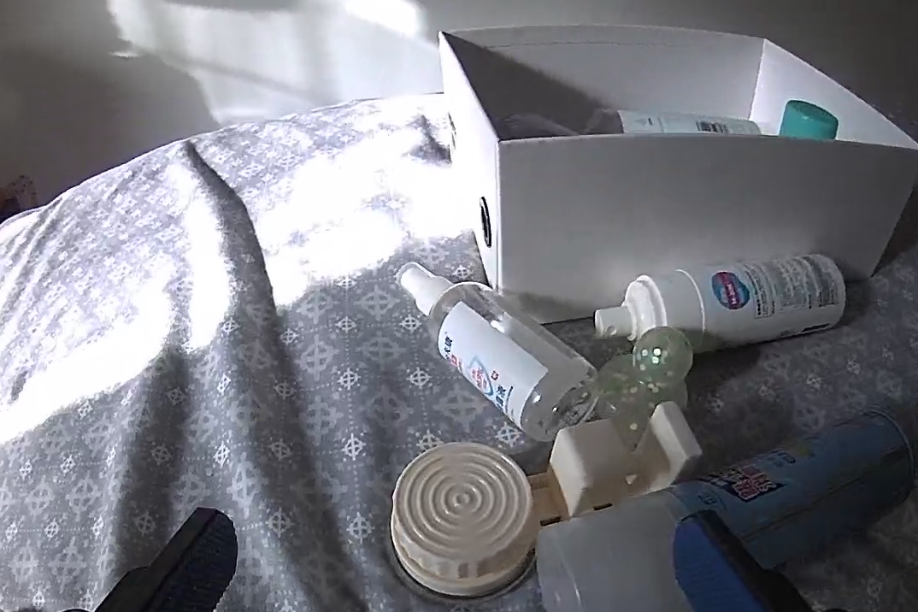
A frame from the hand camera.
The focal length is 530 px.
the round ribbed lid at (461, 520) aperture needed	5.2 cm
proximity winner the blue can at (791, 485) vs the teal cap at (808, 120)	the blue can
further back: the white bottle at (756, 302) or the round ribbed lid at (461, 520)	the white bottle
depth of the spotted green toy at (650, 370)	22.1 cm
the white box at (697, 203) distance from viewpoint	23.1 cm
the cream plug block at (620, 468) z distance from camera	18.0 cm
